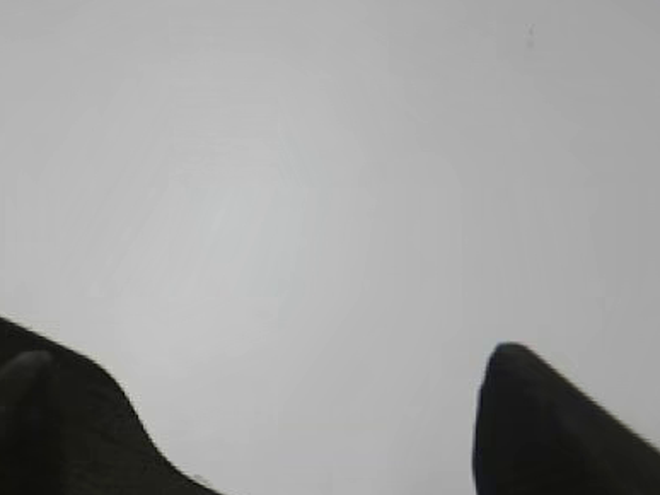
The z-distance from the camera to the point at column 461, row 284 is 335 mm.
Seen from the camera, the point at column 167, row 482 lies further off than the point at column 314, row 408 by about 628 mm.
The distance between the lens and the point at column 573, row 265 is 338 mm.
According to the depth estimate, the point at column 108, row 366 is 322 mm from the camera.
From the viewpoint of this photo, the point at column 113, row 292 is 332 mm away.
